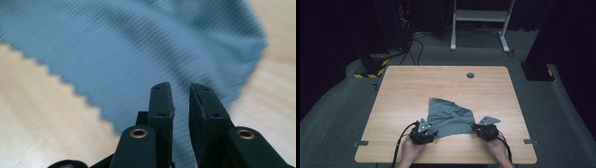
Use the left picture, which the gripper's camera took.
1. Range to the surface at (67, 148)?
12.5 cm.
2. Range to the cloth at (127, 41)?
16.6 cm.
3. Range to the surface at (21, 31)?
17.9 cm.
